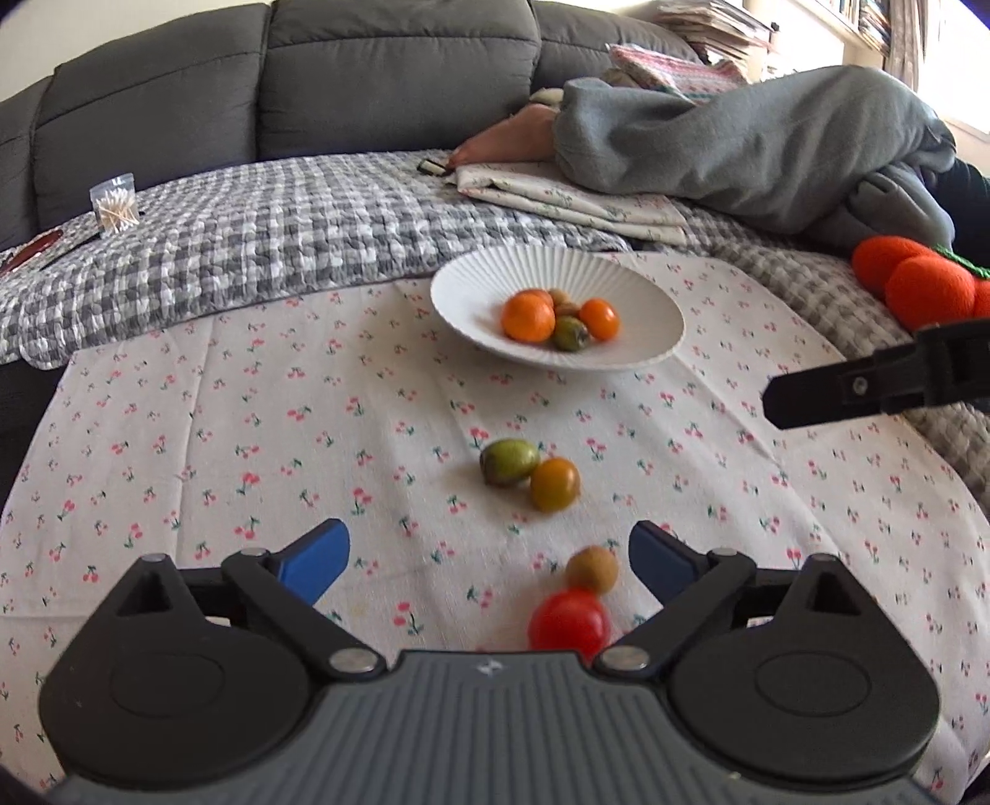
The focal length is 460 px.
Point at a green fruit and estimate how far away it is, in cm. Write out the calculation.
Pixel: (508, 462)
Endpoints: (480, 463), (539, 463)
Apparent span = 539 - 480 = 59 px
Physical span ≈ 3.5 cm
Distance from the camera = focal length * physical span / apparent span = 460 * 3.5 / 59 = 27.3 cm
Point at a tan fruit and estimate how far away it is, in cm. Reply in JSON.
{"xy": [592, 568], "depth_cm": 21.2}
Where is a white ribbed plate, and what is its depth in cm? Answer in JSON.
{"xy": [643, 304], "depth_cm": 40.6}
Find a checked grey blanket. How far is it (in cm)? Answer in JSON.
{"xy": [259, 230], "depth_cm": 43.1}
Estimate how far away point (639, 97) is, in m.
0.541
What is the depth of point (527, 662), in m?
0.060
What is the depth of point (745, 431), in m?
0.324
